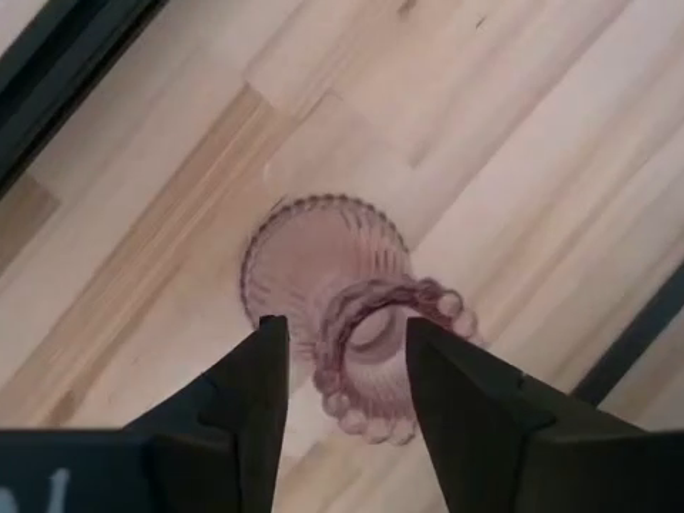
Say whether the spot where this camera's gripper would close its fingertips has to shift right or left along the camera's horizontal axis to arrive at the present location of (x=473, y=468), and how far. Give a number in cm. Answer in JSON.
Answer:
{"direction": "right", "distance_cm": 1.9}

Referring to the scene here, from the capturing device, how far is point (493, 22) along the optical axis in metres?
0.187

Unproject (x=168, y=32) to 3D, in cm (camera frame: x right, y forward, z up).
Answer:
(-6.2, 15.9, 8.0)

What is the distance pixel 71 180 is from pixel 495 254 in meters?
0.170

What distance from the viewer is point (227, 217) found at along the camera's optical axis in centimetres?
17.4

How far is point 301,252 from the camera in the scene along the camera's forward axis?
181 millimetres

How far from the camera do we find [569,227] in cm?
20.8

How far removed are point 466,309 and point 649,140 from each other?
11.0 cm

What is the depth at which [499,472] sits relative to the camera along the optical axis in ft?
0.221

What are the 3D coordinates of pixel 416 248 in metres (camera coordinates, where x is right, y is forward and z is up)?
(0.030, 0.193, 0.003)

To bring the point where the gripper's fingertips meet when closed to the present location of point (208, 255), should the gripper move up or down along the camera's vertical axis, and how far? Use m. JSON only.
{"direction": "up", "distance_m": 0.020}

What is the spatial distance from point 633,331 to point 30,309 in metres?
0.258

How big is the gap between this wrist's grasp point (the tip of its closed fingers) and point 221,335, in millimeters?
87

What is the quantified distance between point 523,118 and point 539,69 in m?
0.021

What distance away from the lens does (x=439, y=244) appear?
0.195 metres

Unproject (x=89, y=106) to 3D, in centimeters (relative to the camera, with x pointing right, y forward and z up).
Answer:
(-8.9, 15.6, 5.3)

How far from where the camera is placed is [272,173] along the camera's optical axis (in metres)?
0.175

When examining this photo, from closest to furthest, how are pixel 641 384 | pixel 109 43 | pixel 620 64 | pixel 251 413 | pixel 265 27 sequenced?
1. pixel 251 413
2. pixel 109 43
3. pixel 265 27
4. pixel 620 64
5. pixel 641 384

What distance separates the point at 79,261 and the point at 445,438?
143mm

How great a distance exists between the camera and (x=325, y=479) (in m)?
0.200

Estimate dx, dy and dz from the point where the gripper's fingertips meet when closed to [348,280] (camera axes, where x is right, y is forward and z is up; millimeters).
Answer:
(0, 75, 11)

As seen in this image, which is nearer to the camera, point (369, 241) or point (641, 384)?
point (369, 241)

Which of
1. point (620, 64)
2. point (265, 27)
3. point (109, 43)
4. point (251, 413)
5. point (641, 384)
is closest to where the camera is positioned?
point (251, 413)

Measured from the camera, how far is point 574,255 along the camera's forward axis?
0.692 ft

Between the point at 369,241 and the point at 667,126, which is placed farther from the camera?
the point at 667,126

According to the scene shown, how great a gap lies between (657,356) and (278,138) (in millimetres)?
205
